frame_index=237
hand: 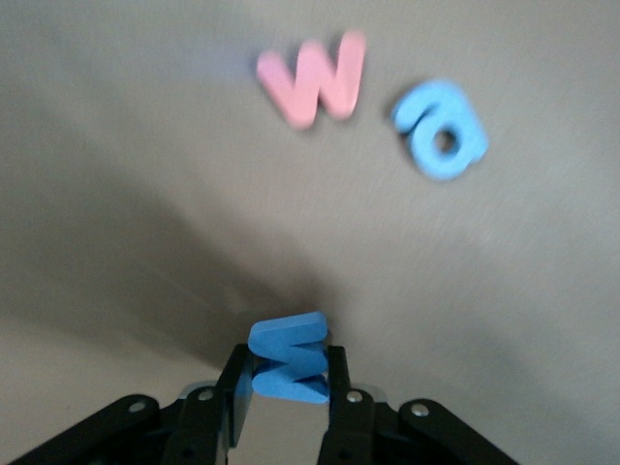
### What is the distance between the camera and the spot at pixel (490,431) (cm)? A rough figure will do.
Approx. 18 cm

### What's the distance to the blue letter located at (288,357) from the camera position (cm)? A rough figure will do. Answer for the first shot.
Approx. 14 cm

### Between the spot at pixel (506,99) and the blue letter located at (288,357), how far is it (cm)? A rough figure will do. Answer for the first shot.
Approx. 12 cm

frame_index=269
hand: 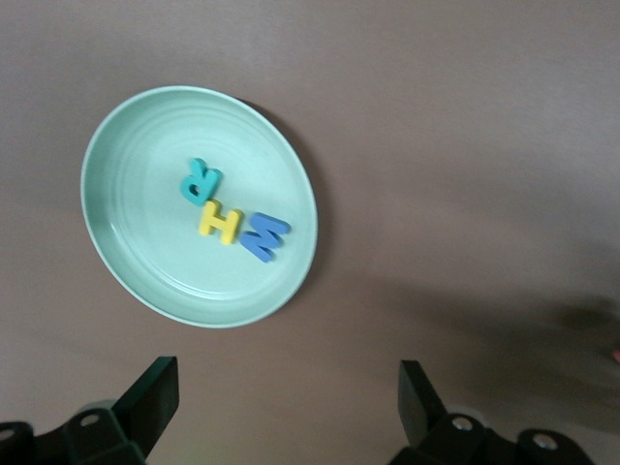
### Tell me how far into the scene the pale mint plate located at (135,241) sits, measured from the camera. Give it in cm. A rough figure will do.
Approx. 34 cm

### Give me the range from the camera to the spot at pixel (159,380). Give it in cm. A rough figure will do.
Approx. 13 cm

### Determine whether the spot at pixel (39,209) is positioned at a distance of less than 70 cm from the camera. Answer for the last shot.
Yes

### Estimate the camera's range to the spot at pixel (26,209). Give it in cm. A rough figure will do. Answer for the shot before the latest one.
Approx. 14 cm

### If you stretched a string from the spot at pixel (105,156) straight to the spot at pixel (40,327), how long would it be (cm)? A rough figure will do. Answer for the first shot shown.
Approx. 8 cm

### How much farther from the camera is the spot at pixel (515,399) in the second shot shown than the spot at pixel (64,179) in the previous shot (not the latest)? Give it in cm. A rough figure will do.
21 cm

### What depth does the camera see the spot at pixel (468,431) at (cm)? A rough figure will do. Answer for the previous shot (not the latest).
Approx. 10 cm

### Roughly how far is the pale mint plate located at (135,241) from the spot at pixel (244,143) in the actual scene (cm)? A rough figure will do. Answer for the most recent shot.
Approx. 14 cm

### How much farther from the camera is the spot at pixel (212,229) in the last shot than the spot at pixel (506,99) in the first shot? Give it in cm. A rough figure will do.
18 cm

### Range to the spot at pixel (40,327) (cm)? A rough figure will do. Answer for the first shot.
Approx. 15 cm

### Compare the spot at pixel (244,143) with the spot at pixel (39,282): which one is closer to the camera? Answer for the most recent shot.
The spot at pixel (244,143)

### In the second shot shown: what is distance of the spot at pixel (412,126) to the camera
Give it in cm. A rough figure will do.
Approx. 28 cm

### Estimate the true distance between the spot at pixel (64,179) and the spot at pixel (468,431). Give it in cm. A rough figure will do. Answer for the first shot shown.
Approx. 15 cm

